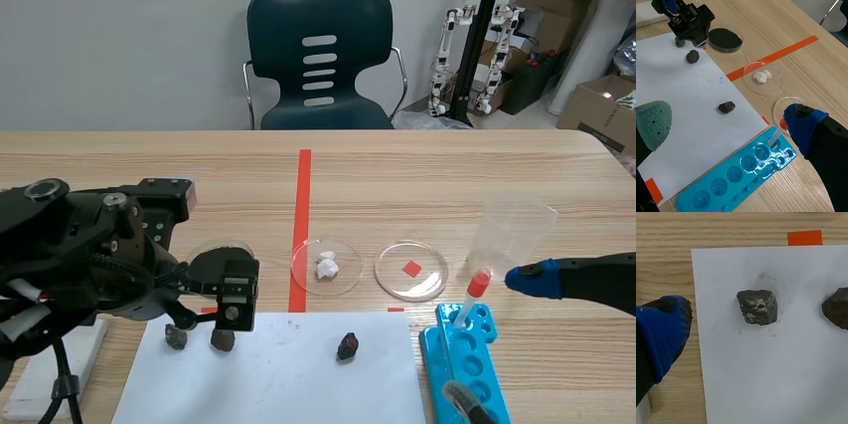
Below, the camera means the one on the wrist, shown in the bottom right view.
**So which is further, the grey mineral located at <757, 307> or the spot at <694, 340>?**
The spot at <694, 340> is further.

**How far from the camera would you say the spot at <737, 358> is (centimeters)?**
Around 18.3cm.

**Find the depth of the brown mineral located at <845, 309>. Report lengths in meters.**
Roughly 0.143m from the viewpoint.

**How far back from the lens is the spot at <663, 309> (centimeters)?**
I'd say 9.7cm.

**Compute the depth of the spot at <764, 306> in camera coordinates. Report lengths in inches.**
It's roughly 5.8in from the lens.

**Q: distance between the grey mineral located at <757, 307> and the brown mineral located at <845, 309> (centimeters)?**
Roughly 4.8cm in a straight line.

